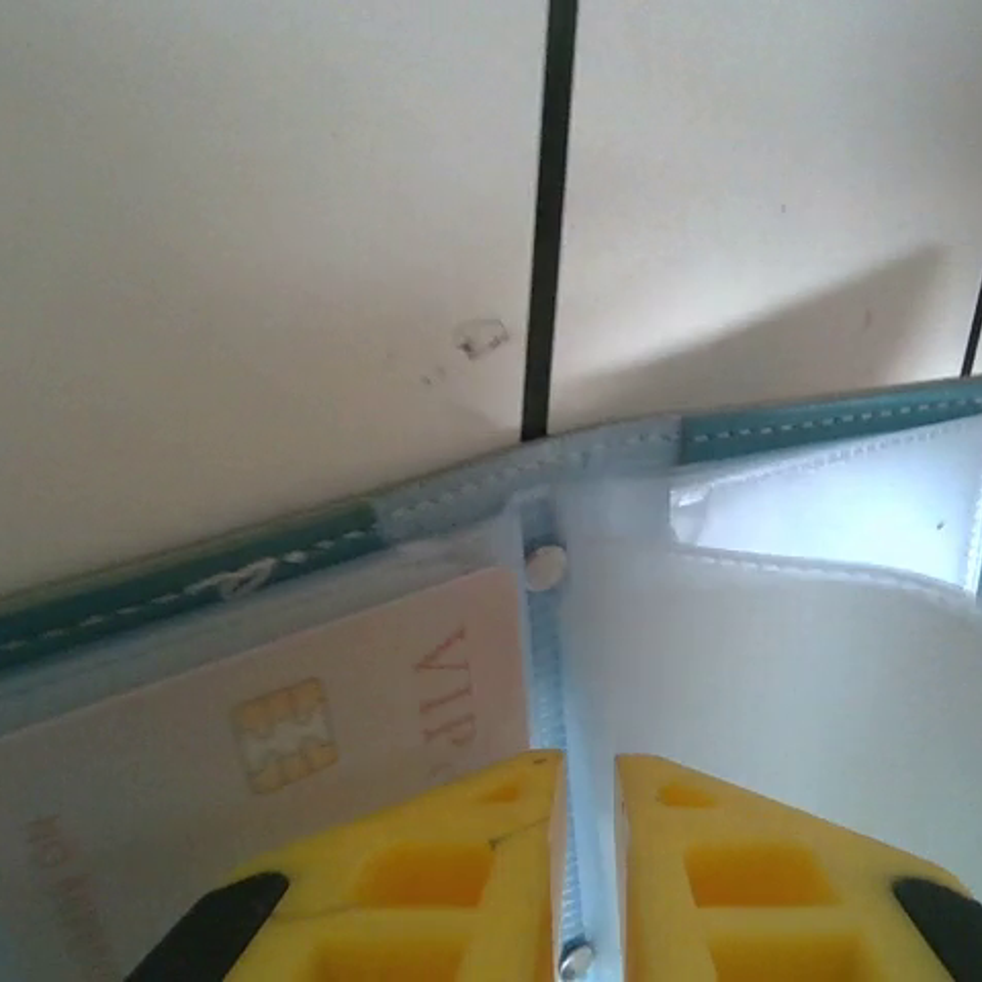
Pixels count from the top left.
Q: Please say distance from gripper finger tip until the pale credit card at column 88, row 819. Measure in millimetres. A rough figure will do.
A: 51 mm
